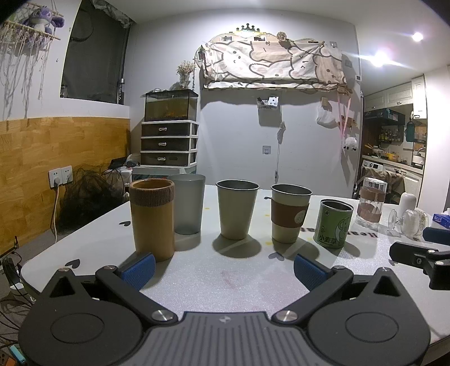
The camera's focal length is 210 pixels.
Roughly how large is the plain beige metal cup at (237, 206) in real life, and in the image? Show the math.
True size: about 11.2 cm
Edges: (237, 180), (237, 239)
Size in pixels = 239 - 180 = 59 px
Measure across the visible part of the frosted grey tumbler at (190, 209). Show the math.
True size: about 11.4 cm
Edges: (186, 173), (193, 233)
Size in pixels = sqrt((193 - 186)^2 + (233 - 173)^2) = 60 px
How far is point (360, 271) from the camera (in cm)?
27.8
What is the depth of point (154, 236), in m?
0.28
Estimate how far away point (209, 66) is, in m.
1.06
